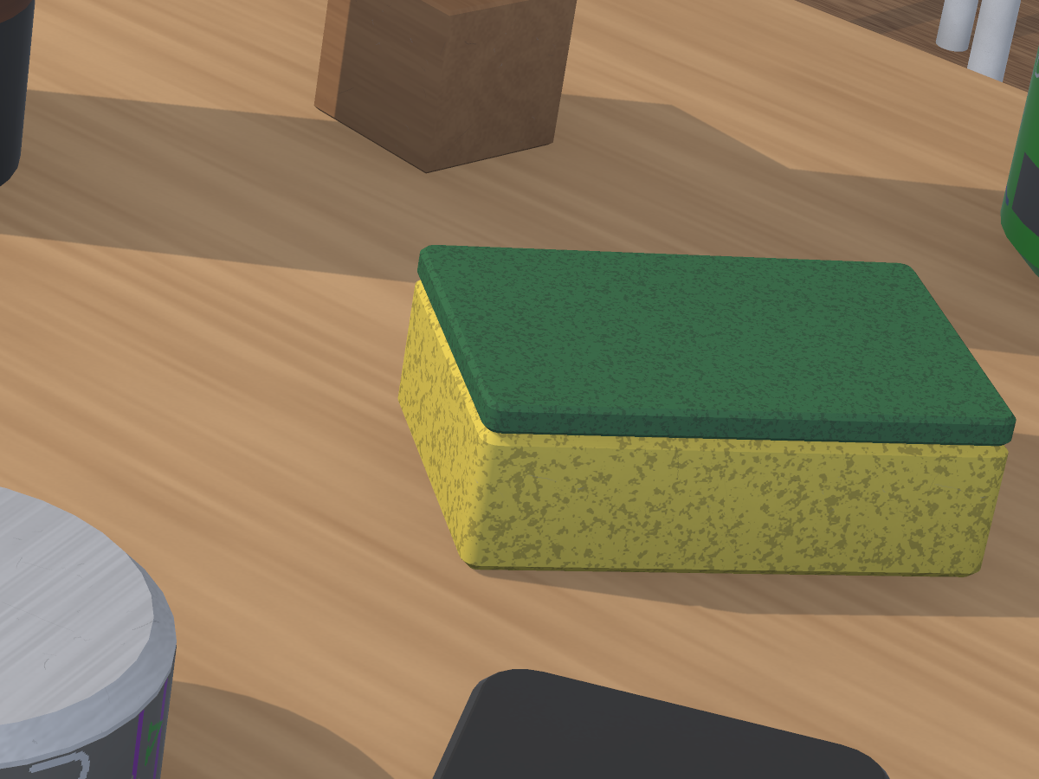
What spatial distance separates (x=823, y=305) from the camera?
2.326 ft

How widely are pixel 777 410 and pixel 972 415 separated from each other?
3.9 cm

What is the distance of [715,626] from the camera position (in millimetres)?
663

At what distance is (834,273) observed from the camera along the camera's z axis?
28.46 inches

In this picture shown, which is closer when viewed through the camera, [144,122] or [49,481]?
[49,481]

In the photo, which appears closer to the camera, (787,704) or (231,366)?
(787,704)

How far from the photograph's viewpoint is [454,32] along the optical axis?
2.651 ft

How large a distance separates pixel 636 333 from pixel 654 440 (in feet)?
0.099

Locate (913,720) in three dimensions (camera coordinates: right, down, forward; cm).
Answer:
(7.0, 5.9, 64.5)

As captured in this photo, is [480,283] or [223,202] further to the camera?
[223,202]

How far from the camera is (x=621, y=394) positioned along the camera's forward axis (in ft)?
2.172

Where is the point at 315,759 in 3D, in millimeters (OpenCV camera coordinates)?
(-34, 62, 605)

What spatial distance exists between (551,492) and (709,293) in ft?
0.215

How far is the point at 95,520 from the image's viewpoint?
0.664m

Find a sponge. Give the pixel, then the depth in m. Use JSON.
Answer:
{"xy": [699, 415], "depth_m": 0.661}

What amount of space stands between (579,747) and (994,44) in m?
2.136

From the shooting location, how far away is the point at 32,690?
0.547 meters

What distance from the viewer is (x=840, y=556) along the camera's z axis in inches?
26.87
